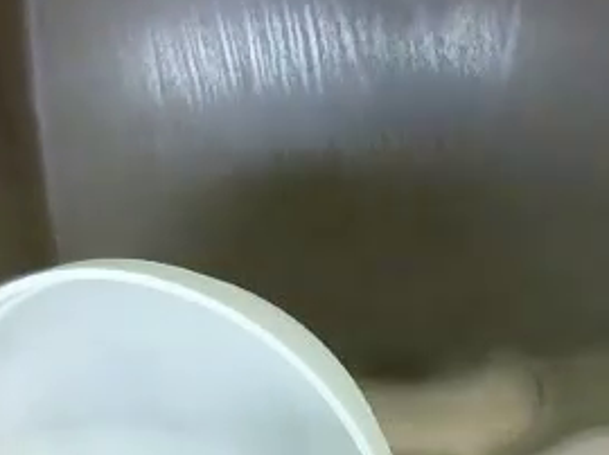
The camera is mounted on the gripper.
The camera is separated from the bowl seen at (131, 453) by 0.166 meters.
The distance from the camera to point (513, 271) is 0.269 meters.
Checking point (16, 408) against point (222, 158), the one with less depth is point (16, 408).
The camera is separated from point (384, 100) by 0.259 meters.
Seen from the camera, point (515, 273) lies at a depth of 0.269 meters.
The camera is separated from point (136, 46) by 0.262 meters.
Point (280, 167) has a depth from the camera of 0.268 meters.
